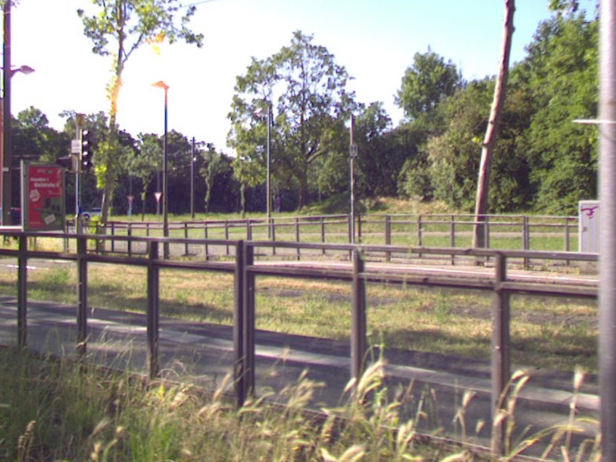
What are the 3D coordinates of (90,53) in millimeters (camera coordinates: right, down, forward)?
(-7139, -5659, 25013)

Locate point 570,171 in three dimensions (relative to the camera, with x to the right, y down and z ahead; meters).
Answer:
(11.47, -2.59, 35.79)

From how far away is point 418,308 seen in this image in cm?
1122

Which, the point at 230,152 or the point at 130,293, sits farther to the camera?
the point at 230,152

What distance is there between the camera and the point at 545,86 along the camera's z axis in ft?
158

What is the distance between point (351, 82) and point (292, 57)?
15.9 ft

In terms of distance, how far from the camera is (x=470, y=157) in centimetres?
4103

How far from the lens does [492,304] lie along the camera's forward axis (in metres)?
11.8

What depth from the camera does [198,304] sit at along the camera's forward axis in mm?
11258

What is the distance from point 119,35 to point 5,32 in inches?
216

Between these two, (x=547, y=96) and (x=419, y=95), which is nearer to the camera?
(x=547, y=96)

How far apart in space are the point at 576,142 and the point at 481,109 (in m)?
6.22

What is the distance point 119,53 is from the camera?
22.8m

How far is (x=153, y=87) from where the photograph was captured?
19332 millimetres

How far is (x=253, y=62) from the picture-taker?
51.1 metres

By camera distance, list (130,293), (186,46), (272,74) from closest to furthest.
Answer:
(130,293) < (186,46) < (272,74)

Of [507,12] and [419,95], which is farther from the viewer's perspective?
[419,95]

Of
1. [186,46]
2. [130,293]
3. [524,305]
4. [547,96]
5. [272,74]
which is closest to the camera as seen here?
[524,305]

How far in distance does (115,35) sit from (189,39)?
3.55m

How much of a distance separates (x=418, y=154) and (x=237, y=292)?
3433cm

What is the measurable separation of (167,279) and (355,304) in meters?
5.77

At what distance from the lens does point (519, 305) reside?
11.7m

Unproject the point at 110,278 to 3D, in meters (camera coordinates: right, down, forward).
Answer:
(-4.06, 0.95, 15.86)
